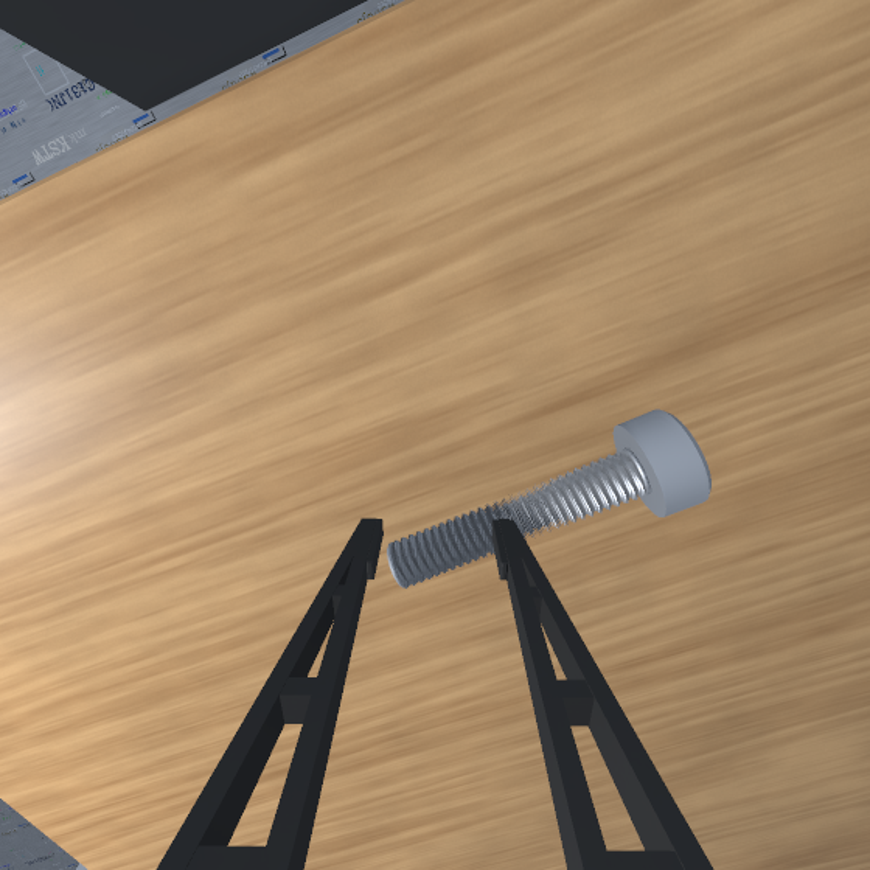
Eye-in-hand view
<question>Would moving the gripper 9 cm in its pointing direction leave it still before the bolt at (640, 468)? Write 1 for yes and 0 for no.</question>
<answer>0</answer>
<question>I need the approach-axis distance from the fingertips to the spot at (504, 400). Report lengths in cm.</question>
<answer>7</answer>
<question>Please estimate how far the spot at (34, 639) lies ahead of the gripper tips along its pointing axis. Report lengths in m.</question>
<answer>0.06</answer>
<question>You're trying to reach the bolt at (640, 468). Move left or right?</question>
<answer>right</answer>
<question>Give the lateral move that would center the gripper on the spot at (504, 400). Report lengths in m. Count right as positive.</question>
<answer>0.03</answer>
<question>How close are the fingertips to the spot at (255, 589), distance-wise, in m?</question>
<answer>0.13</answer>
